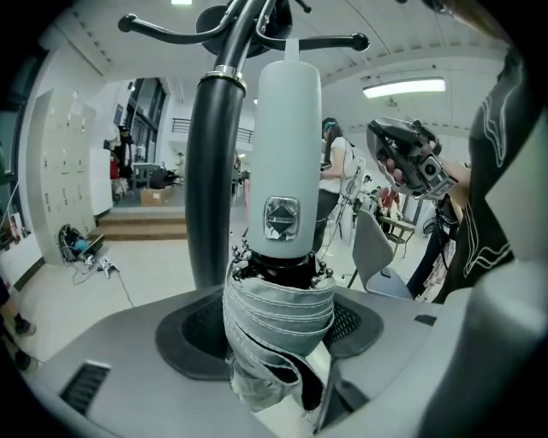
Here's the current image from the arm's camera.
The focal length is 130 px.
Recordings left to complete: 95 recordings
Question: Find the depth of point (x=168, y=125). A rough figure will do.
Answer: Approximately 4.5m

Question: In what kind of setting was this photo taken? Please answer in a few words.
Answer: A bright indoor room

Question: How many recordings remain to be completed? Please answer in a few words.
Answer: 95 recordings

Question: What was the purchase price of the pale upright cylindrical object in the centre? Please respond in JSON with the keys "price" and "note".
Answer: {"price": null, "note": "The purchase price cannot be determined from the photo."}

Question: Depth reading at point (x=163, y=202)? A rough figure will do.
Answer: Approximately 2.1m

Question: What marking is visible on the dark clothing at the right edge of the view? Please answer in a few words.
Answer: Pale curved lines

